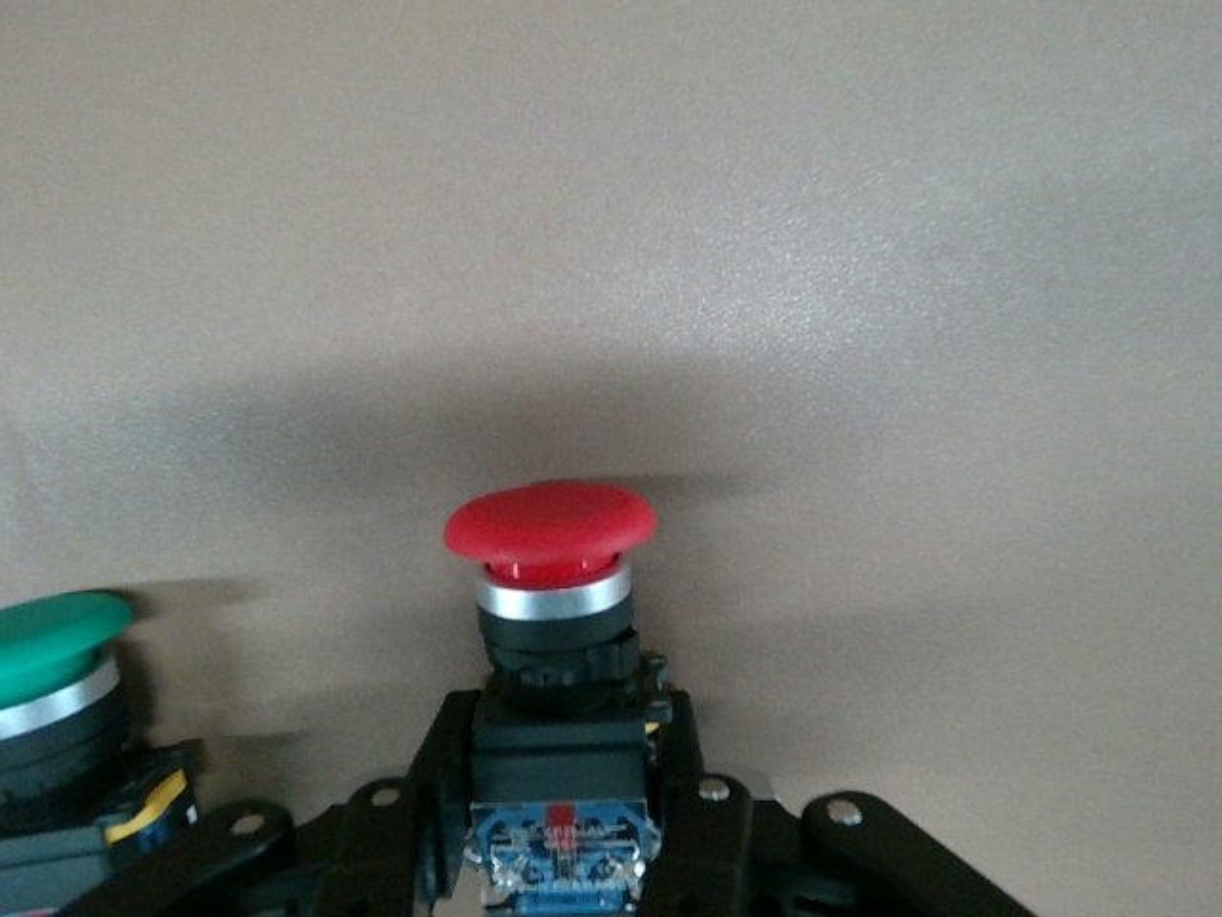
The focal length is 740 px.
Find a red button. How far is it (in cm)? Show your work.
Pixel: (545, 535)
Endpoints: (447, 544), (653, 526)
Span in pixels = √((653 - 447)² + (544 - 526)²) = 207 px
True span ≈ 4.0 cm
Depth = focal length · true span / span in pixels = 740 · 4.0 / 207 = 14.3 cm
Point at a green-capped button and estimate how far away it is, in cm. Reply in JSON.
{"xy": [52, 635], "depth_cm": 14.8}
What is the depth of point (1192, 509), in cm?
15.5
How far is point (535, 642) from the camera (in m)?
0.137
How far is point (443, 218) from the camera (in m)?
0.153
